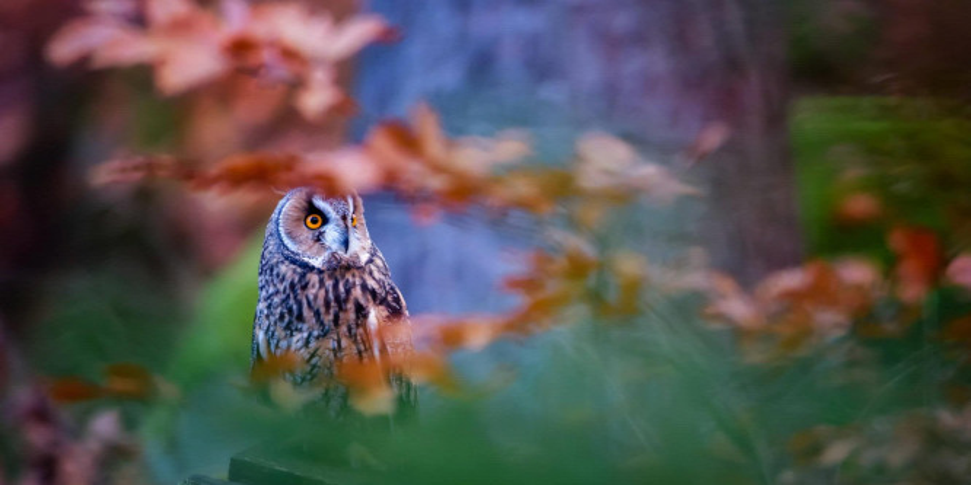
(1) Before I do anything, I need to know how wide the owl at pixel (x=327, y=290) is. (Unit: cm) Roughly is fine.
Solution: 13
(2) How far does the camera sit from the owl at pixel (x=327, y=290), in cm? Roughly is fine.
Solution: 100
